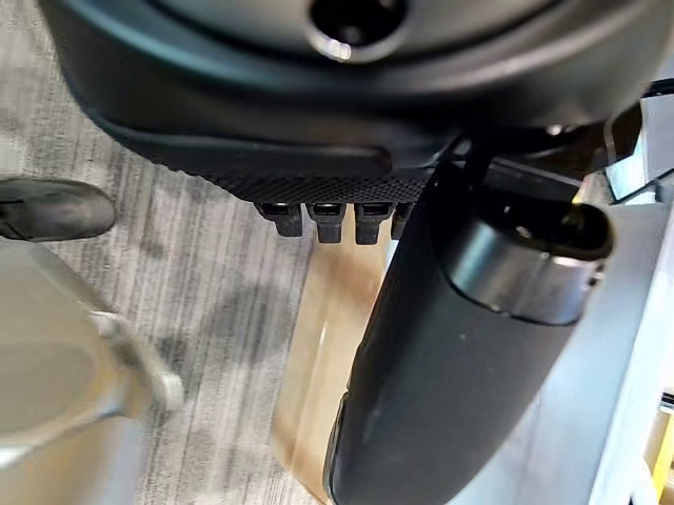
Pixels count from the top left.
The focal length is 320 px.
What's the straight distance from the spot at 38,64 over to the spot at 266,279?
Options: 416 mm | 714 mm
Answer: 416 mm
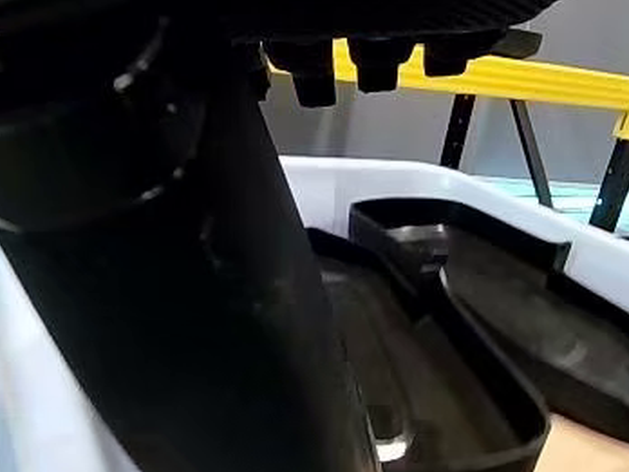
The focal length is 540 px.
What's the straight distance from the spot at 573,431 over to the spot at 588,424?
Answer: 10 mm
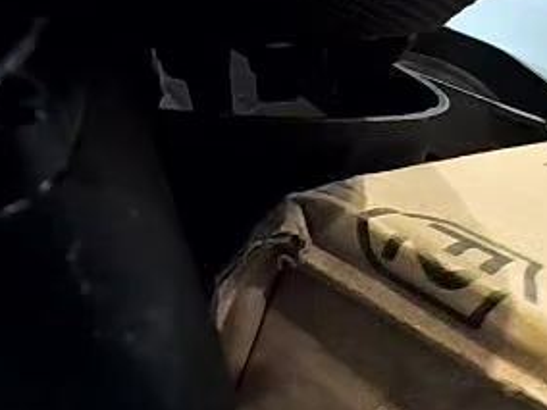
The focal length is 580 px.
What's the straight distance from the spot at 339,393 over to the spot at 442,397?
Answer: 15 mm
